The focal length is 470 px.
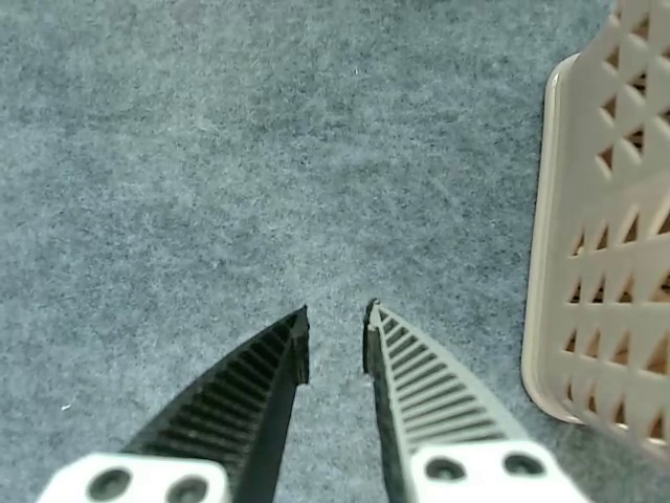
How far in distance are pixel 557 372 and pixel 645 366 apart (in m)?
0.05

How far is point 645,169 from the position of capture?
0.384ft

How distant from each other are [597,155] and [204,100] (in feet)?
0.49

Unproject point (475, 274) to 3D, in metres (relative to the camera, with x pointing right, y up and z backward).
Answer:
(0.055, -0.009, -0.185)

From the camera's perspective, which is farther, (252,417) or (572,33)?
(572,33)

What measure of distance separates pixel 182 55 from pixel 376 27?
0.08 metres

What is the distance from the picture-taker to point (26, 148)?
205 millimetres

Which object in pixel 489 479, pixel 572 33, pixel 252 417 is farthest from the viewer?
pixel 572 33

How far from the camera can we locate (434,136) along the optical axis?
0.19 metres

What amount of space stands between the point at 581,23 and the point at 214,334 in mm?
195

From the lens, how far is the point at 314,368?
18.5 centimetres

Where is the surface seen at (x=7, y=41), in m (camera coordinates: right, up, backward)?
(-0.147, 0.095, -0.212)

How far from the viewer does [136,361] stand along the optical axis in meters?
0.19

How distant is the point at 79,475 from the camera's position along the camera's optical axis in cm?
7.1

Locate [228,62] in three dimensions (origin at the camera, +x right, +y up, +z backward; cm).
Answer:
(-4.5, 8.1, -20.2)

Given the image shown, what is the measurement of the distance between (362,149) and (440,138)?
1.24 inches

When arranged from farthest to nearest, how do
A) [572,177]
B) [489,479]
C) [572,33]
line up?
[572,33] → [572,177] → [489,479]

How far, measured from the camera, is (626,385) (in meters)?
0.11

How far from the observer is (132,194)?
0.20m

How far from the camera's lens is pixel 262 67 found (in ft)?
0.66

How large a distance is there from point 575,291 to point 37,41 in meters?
0.24

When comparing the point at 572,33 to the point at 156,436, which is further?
the point at 572,33

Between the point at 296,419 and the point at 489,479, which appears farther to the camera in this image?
the point at 296,419
